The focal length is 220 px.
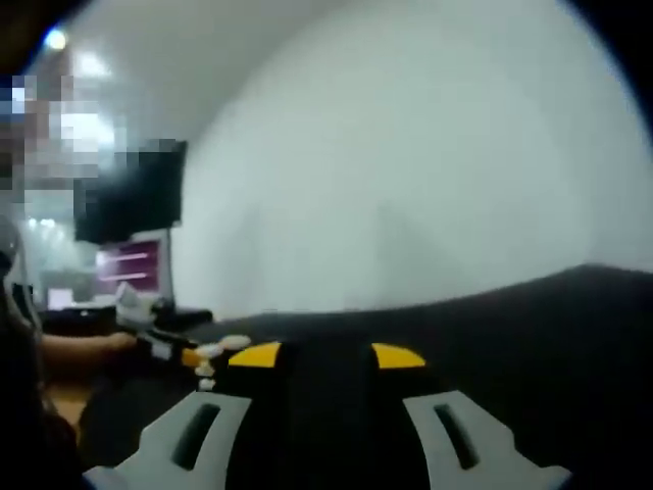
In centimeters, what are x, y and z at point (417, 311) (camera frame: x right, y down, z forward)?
(20.7, 15.1, 45.0)

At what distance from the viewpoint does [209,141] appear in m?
1.329

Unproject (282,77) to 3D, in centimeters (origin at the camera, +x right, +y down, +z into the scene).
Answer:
(-24.2, -89.9, 87.0)

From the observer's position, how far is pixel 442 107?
0.468 meters

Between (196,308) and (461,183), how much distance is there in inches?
68.39

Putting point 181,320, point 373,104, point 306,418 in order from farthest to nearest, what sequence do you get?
point 181,320 → point 373,104 → point 306,418

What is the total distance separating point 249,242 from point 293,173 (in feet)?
1.314

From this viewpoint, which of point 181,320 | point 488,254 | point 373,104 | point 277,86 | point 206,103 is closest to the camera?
point 488,254

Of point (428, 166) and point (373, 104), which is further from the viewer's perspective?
point (373, 104)

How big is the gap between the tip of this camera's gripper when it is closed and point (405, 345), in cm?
18.9

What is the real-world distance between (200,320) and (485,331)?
1431 millimetres

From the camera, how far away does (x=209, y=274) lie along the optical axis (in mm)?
1270

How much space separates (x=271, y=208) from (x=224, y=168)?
558mm

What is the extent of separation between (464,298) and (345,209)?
44.3cm

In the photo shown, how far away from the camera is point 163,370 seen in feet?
0.737

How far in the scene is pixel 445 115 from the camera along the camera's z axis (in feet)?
1.532

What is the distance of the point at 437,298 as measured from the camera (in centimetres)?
51.8

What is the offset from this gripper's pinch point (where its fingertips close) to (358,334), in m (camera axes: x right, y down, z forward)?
(0.047, 0.110, 0.251)

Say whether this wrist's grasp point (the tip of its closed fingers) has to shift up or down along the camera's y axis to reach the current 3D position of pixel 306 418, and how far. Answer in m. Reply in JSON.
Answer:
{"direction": "down", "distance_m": 0.086}

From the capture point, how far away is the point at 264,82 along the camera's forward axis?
955 millimetres

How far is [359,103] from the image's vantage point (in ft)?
2.077

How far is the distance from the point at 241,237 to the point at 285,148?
0.486m

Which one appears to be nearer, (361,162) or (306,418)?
(306,418)

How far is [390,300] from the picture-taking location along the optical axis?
60.1 cm

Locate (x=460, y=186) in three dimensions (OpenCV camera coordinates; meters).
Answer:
(0.346, -0.155, 0.469)

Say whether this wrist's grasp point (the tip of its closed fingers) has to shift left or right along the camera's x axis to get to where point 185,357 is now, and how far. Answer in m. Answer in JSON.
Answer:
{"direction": "left", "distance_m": 0.238}

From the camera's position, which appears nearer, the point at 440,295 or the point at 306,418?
the point at 306,418
